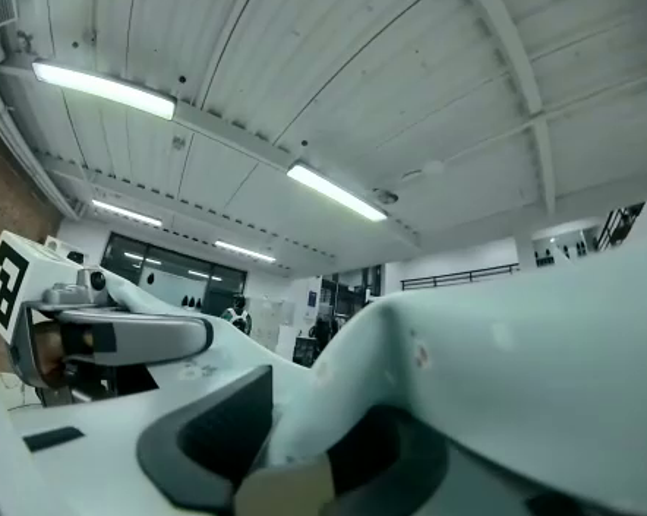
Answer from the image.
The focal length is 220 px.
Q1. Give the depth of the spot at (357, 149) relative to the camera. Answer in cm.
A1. 198.5 cm

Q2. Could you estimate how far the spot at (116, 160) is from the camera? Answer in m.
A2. 2.016 m

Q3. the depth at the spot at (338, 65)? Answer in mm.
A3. 1226 mm

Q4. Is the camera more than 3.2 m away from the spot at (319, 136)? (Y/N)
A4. N

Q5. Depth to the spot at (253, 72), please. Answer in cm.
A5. 126.2 cm

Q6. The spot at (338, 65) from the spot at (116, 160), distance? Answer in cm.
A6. 292.7 cm

